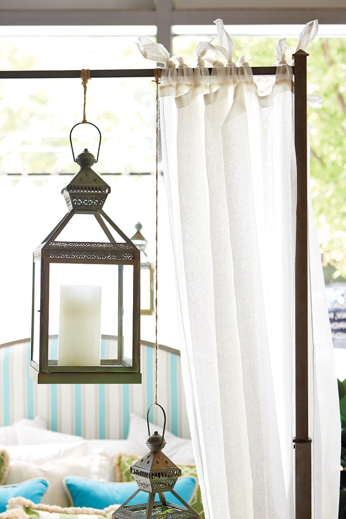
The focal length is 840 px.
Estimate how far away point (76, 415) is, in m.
3.441
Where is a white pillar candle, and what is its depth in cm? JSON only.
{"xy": [79, 325], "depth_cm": 208.4}
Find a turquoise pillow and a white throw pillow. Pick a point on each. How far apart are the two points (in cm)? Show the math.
Turquoise pillow: pixel (119, 492), depth ≈ 283.6 cm
White throw pillow: pixel (60, 471), depth ≈ 295.8 cm
Gap in the image plane ≈ 22.1 cm
Depth gap = 295.8 - 283.6 = 12.2 cm
Total distance = √(gap in the image plane² + depth gap²) = √(22.1² + 12.2²) = 25.2 cm
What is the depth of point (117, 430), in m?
3.437
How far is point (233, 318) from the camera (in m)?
2.256
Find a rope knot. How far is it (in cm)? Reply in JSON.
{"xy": [84, 83], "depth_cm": 233.8}
